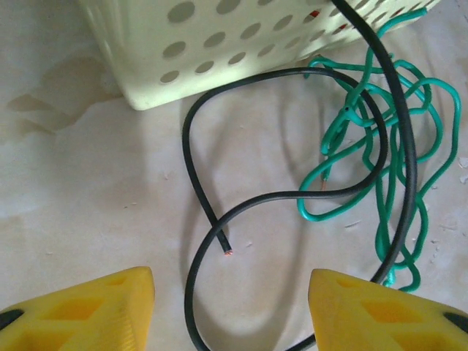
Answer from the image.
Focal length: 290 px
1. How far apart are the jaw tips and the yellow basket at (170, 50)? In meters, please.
Approximately 0.077 m
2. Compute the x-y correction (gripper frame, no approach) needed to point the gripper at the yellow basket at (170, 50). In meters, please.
Left 0.020 m, then up 0.068 m
